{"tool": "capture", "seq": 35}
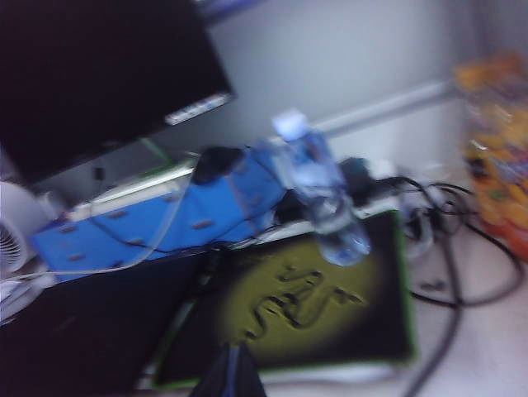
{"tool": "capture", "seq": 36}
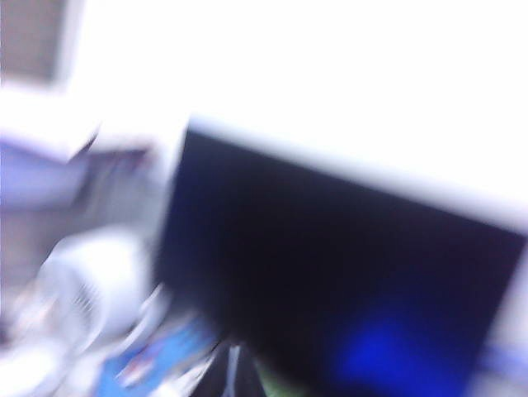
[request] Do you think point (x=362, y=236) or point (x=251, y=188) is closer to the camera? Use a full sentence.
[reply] For point (x=362, y=236) versus point (x=251, y=188), closer to the camera is point (x=362, y=236).
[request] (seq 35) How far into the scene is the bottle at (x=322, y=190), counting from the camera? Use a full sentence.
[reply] The estimated depth of the bottle at (x=322, y=190) from the camera is 41.4cm.
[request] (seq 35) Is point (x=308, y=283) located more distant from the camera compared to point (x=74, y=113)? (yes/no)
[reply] no
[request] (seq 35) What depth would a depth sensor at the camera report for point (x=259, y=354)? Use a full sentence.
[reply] The distance between the lens and point (x=259, y=354) is 37.3cm.
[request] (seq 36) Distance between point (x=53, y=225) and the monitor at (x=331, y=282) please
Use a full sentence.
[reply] The actual distance between point (x=53, y=225) and the monitor at (x=331, y=282) is close to 69.2cm.
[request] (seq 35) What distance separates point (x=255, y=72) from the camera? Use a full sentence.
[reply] Judging by eye, point (x=255, y=72) is 72.9cm from the camera.
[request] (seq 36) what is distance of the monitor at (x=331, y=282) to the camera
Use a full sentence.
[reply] The monitor at (x=331, y=282) appears at a camera distance of 50.2cm.
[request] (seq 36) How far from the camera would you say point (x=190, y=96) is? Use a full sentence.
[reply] Point (x=190, y=96) is at a depth of 82.4cm.
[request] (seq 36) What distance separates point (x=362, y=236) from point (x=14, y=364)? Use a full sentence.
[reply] Going straight from point (x=362, y=236) to point (x=14, y=364) covers 67.5cm.
